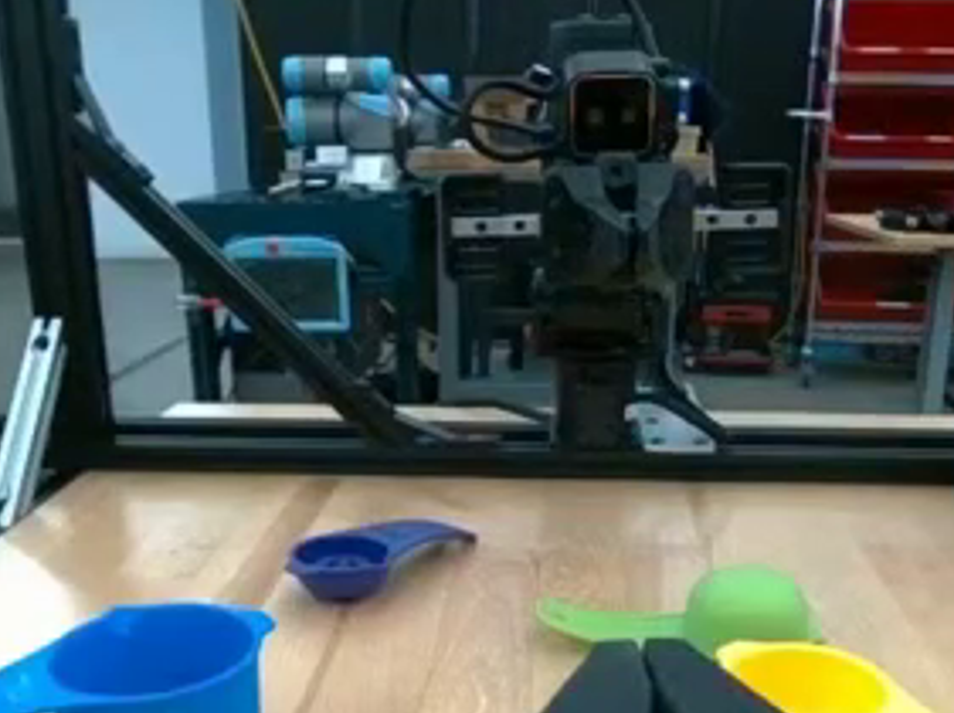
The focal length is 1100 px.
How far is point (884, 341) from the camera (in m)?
3.777
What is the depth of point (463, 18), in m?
3.714
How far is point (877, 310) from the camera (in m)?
3.780
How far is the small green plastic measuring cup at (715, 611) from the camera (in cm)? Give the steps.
True span ≈ 11.4 cm
Endpoints: (560, 632), (806, 599)
Span in pixels = √((806 - 560)² + (632 - 599)²) = 248 px
Depth = focal length × true span / span in pixels = 1100 × 11.4 / 248 = 50.6 cm
